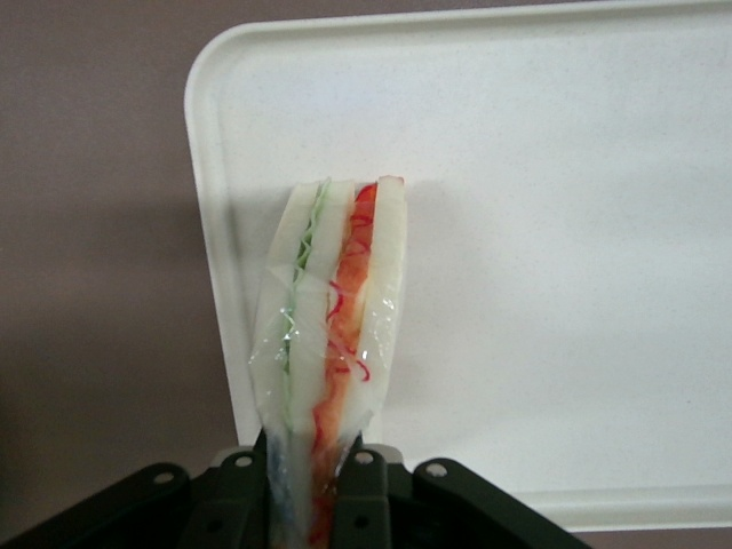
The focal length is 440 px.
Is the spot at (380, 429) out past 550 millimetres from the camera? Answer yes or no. No.
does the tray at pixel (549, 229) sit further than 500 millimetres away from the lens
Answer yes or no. No.
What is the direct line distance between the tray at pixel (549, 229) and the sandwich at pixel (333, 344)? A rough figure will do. About 137 millimetres.
